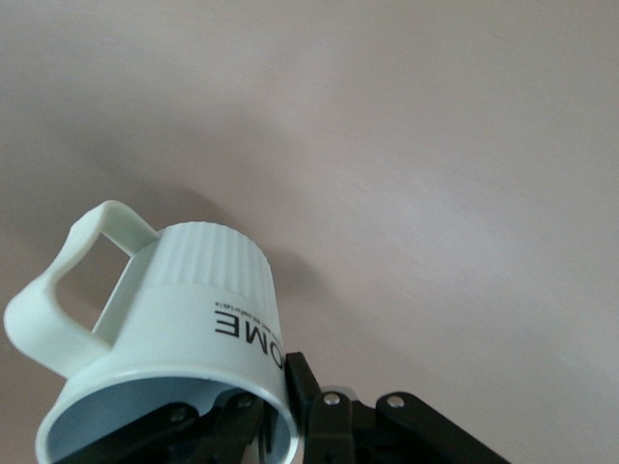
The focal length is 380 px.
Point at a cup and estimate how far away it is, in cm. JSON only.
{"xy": [186, 333], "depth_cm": 11.9}
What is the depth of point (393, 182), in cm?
24.8
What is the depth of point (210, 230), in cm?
17.6
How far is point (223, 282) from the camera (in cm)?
14.6
